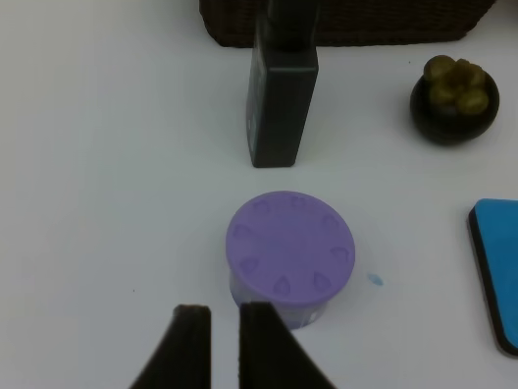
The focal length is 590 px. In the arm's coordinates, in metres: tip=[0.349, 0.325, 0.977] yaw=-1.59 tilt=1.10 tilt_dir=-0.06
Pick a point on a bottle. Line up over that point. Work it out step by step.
Bottle: at (284, 97)
Where the gripper would land: below the image
Gap right in the image ~ 0.058 m
Gap up in the image ~ 0.230 m
Image right, in the arm's axes = (cos(yaw), sin(yaw)) = (cos(-1.59), sin(-1.59)) = (-0.019, -1.000)
Image up, in the arm's axes = (-sin(yaw), cos(yaw)) = (1.000, -0.019)
Move = gap right * image right + gap up * image up = 0.058 * (-0.019, -1.000) + 0.230 * (1.000, -0.019) = (0.229, -0.062) m
Target = tip + move = (0.349, 0.325) + (0.229, -0.062) = (0.578, 0.263) m
Length of the move = sqrt(0.229**2 + (-0.062)**2) = 0.237 m
Already lined up (within 0.02 m)? 0.237 >= 0.02, so no
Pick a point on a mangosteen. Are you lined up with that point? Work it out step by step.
Mangosteen: at (453, 97)
Where the gripper would land: below the image
Gap right in the image ~ 0.186 m
Gap up in the image ~ 0.262 m
Image right, in the arm's axes = (cos(yaw), sin(yaw)) = (cos(-1.59), sin(-1.59)) = (-0.019, -1.000)
Image up, in the arm's axes = (-sin(yaw), cos(yaw)) = (1.000, -0.019)
Move = gap right * image right + gap up * image up = 0.186 * (-0.019, -1.000) + 0.262 * (1.000, -0.019) = (0.258, -0.191) m
Target = tip + move = (0.349, 0.325) + (0.258, -0.191) = (0.607, 0.134) m
Length of the move = sqrt(0.258**2 + (-0.191)**2) = 0.321 m
Lined up (within 0.02 m)? 0.321 >= 0.02, so no
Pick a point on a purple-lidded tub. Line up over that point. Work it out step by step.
Purple-lidded tub: at (290, 251)
Where the gripper would land: below the image
Gap right in the image ~ 0.059 m
Gap up in the image ~ 0.134 m
Image right, in the arm's axes = (cos(yaw), sin(yaw)) = (cos(-1.59), sin(-1.59)) = (-0.019, -1.000)
Image up, in the arm's axes = (-sin(yaw), cos(yaw)) = (1.000, -0.019)
Move = gap right * image right + gap up * image up = 0.059 * (-0.019, -1.000) + 0.134 * (1.000, -0.019) = (0.133, -0.062) m
Target = tip + move = (0.349, 0.325) + (0.133, -0.062) = (0.482, 0.263) m
Length of the move = sqrt(0.133**2 + (-0.062)**2) = 0.147 m
Already lined up (within 0.02 m)? 0.147 >= 0.02, so no
